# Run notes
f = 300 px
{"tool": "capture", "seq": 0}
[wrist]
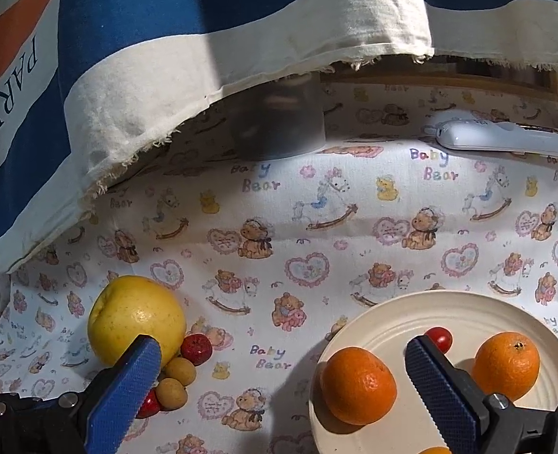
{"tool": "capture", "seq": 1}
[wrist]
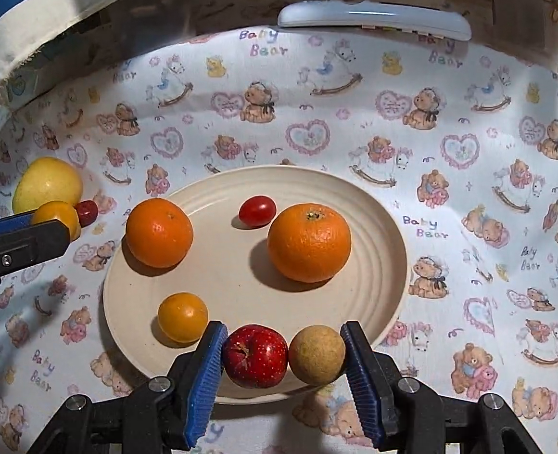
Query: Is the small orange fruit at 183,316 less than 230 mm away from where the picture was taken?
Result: yes
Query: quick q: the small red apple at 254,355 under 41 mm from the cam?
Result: no
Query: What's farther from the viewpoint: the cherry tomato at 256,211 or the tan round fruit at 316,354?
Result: the cherry tomato
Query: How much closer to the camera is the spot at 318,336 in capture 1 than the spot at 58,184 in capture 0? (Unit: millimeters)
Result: 74 mm
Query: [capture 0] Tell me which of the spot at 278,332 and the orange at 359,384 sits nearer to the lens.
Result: the orange at 359,384
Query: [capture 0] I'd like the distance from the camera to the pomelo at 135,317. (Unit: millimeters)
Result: 182 mm
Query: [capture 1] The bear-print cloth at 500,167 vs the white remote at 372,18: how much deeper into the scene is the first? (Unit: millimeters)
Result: 40 mm
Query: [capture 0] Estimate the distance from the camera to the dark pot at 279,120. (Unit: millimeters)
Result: 209 mm
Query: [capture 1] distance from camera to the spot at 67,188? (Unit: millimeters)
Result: 239 mm
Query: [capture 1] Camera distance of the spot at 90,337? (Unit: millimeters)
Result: 163 mm
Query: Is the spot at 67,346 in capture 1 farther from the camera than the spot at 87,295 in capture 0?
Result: no
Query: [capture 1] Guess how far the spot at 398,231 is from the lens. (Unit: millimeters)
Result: 178 mm
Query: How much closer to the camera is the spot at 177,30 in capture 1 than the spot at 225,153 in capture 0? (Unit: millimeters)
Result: 67 mm
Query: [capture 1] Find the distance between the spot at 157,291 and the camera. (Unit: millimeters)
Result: 185 mm
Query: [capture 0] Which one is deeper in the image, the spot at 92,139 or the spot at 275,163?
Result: the spot at 275,163
